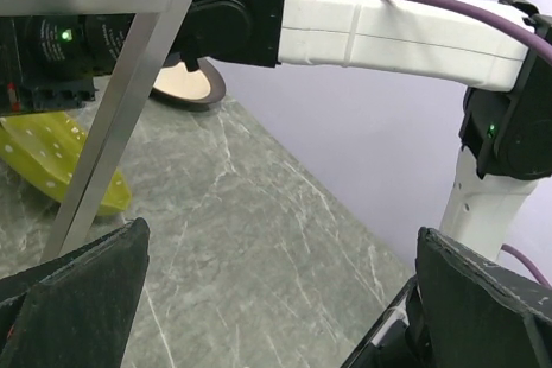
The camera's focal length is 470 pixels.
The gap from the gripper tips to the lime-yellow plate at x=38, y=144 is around 38.1 cm.
